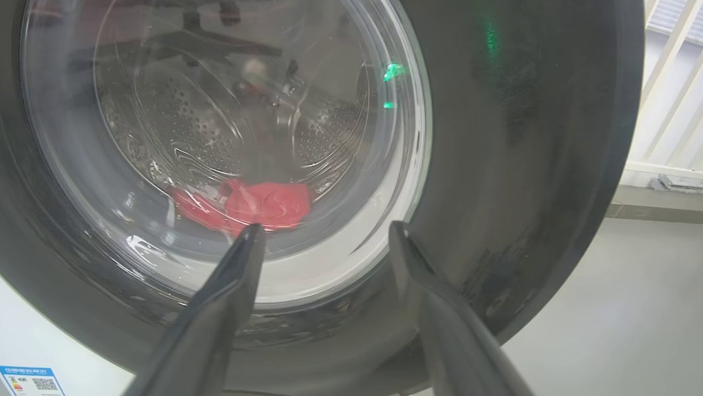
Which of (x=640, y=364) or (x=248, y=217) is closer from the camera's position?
(x=248, y=217)

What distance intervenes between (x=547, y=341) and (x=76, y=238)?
951 millimetres

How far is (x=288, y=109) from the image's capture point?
342 mm

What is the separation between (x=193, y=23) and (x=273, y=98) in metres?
0.100

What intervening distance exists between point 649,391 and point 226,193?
96.9 cm

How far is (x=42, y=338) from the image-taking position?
0.343 meters

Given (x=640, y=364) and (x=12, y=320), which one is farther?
(x=640, y=364)

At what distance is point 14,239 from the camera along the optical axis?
251mm

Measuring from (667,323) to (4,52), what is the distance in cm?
144.5

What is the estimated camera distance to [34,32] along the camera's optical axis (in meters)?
0.227

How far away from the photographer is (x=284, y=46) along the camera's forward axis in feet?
0.999

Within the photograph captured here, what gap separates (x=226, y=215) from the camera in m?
0.376

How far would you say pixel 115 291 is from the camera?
0.302 metres

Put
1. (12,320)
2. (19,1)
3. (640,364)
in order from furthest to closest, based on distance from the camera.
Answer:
1. (640,364)
2. (12,320)
3. (19,1)

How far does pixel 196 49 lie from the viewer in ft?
0.975

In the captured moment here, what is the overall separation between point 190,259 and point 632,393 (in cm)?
92.6

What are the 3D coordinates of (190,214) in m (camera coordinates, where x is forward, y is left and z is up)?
(0.367, 0.194, -0.021)

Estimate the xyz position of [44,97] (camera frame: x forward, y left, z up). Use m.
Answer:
(0.250, 0.270, 0.089)

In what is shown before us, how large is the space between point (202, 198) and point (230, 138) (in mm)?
84

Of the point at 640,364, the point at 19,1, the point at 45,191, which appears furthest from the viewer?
the point at 640,364

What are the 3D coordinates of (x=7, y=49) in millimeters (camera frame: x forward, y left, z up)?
(217, 271, 118)

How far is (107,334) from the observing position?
29.7 cm

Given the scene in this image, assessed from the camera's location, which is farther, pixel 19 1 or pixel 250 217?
pixel 250 217
